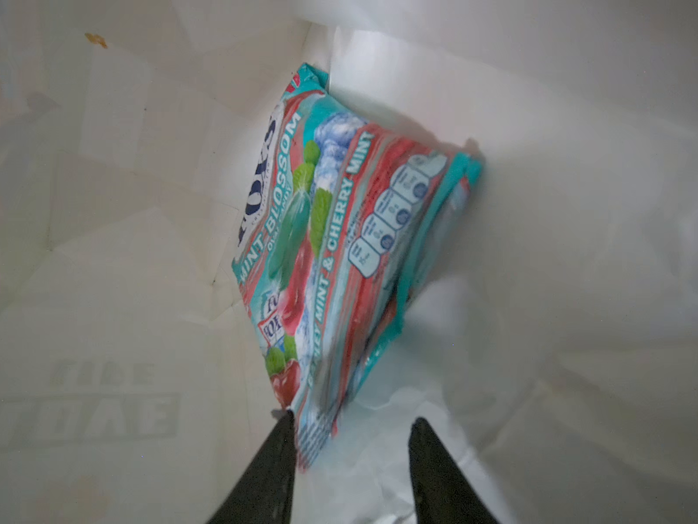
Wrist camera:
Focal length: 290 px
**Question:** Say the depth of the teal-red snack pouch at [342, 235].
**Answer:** 103 millimeters.

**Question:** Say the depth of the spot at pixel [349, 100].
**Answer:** 144 millimeters.

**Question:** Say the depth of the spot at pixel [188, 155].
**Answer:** 214 millimeters.

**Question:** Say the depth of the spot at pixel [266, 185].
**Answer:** 156 millimeters.

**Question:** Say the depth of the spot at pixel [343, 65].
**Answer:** 144 millimeters.

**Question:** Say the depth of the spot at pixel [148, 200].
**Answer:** 220 millimeters.

